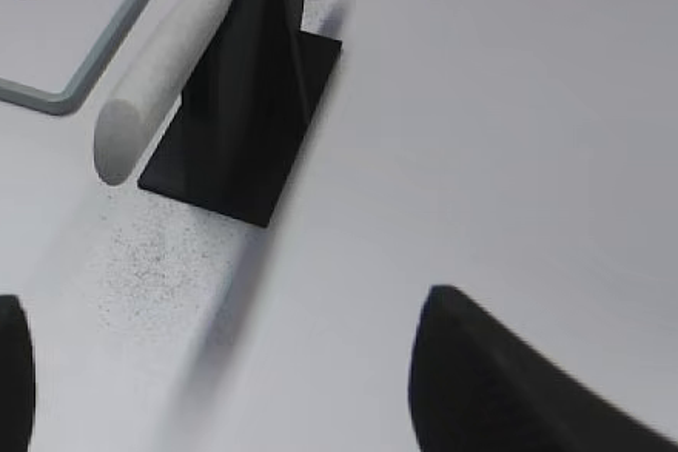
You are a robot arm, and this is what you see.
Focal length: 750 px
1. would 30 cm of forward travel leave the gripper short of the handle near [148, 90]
No
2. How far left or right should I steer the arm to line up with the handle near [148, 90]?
Roughly 2.5 cm left.
